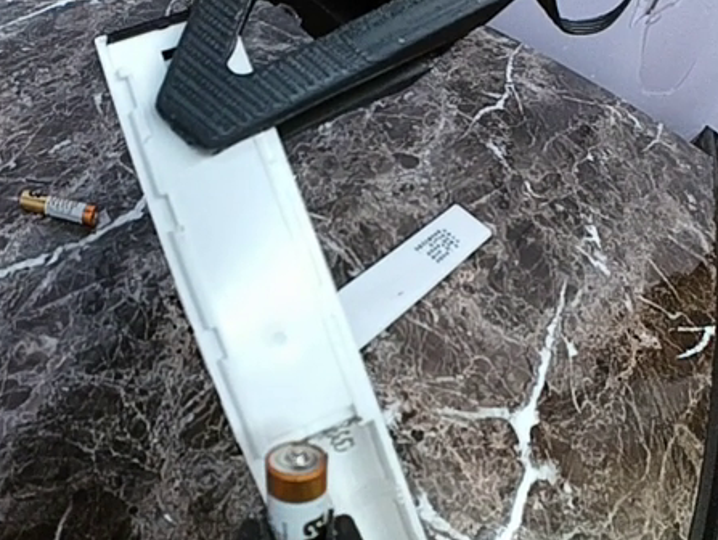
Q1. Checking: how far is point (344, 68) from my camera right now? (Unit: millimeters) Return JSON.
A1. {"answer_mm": 101}

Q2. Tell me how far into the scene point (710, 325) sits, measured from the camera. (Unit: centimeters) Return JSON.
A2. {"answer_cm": 32.4}

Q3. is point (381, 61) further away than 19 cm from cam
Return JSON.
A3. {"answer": false}

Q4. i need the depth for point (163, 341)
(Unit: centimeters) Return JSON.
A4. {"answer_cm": 22.4}

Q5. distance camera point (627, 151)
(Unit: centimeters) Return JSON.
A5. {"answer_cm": 43.9}

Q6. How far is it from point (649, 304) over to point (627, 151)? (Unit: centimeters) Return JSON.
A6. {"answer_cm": 17.9}

